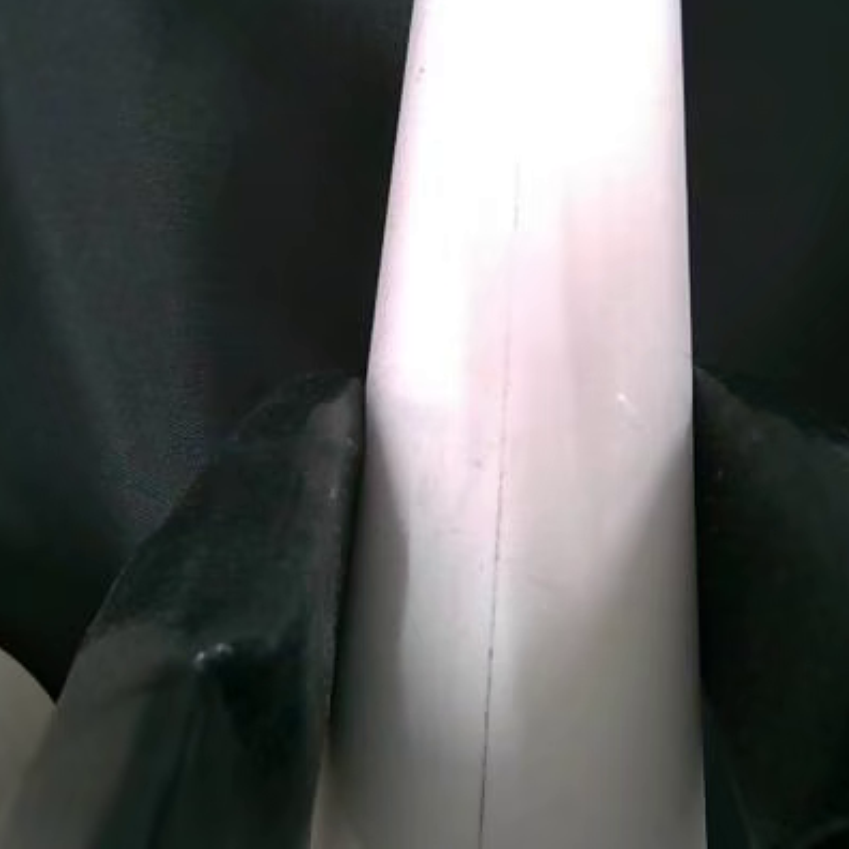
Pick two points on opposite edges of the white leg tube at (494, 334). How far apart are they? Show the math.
Actual size ≈ 3.2 cm
Edge pixels: (374, 334), (689, 334)
Size in pixels = 689 − 374 = 315 px
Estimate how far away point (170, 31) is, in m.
0.13
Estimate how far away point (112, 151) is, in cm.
12.2
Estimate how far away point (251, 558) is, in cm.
6.2
